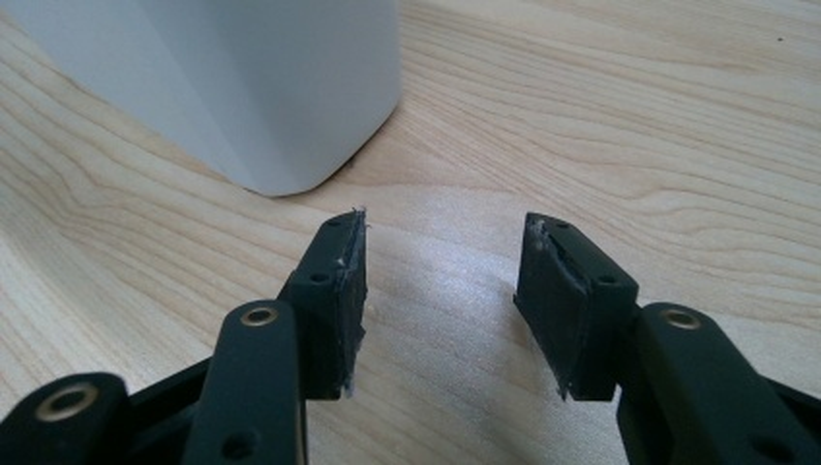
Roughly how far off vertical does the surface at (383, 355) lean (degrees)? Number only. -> 90
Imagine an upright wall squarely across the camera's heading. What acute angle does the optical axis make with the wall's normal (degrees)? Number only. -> 59
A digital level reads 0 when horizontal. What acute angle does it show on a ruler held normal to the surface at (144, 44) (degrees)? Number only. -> 1
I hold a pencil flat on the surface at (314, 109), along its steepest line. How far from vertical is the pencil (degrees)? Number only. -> 0
